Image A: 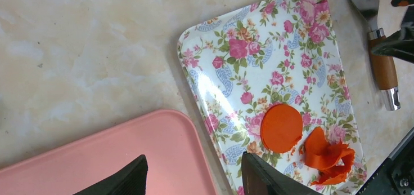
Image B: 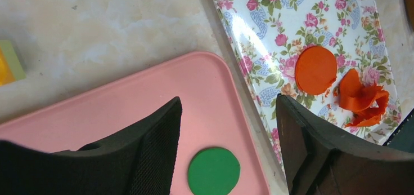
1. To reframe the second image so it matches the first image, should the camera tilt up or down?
Up.
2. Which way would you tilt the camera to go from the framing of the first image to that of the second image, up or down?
Down.
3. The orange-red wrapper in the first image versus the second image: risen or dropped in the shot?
Dropped.
